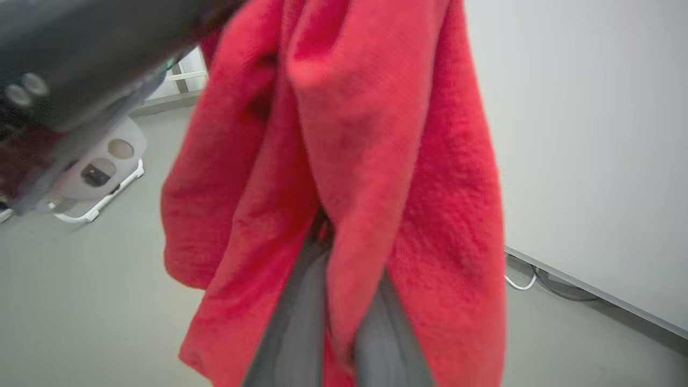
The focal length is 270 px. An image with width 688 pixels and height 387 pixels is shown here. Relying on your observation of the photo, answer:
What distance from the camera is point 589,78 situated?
0.452 meters

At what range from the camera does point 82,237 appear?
2.376ft

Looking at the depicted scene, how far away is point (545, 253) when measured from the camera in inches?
25.02

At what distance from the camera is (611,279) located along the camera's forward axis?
55.5 centimetres

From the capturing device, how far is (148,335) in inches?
21.75

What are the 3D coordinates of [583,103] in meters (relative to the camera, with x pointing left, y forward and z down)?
(-0.457, 0.473, -0.169)

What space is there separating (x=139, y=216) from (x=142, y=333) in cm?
36.9

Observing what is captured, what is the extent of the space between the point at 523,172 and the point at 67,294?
1.099 meters

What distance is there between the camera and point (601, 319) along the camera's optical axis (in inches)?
24.70

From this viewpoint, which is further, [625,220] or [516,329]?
[516,329]

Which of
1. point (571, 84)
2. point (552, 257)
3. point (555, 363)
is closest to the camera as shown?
point (571, 84)

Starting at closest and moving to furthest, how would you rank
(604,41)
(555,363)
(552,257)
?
(604,41)
(555,363)
(552,257)

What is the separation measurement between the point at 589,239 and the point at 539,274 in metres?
0.162

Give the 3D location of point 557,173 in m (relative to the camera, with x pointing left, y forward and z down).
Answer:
(-0.467, 0.551, -0.042)

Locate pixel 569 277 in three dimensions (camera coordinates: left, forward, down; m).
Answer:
(-0.557, 0.616, 0.206)

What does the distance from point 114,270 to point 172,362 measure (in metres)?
0.308

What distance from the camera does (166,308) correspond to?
60.2 cm

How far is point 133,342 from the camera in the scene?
20.92 inches

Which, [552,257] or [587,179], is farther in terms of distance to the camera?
[552,257]

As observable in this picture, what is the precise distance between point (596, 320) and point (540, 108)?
0.559m

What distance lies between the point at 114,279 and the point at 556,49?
1.094 metres

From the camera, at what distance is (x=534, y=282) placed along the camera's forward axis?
0.703 metres

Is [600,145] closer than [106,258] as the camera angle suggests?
Yes
